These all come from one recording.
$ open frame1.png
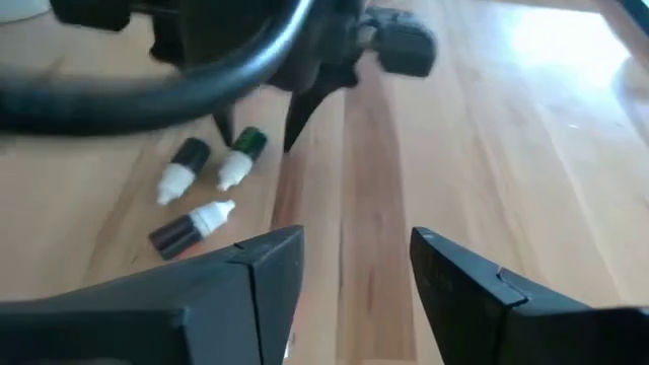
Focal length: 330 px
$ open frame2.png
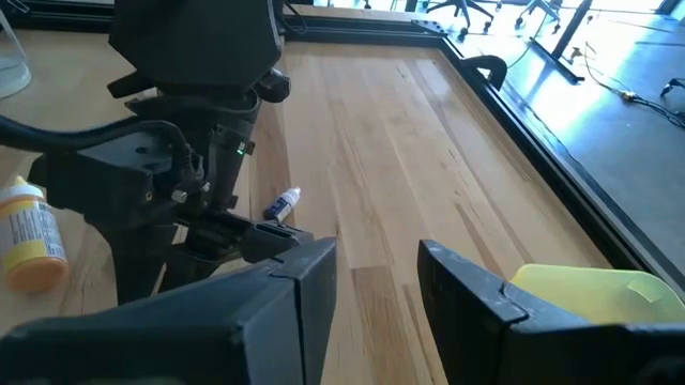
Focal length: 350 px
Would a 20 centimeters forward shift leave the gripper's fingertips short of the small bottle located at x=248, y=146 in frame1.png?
No
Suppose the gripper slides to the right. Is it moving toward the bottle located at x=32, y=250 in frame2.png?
No
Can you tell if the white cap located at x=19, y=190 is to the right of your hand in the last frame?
No
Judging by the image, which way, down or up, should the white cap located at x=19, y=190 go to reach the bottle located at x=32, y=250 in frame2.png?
Down
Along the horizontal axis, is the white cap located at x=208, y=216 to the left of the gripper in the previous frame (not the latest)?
Yes
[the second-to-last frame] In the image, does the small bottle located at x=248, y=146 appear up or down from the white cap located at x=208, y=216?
Up
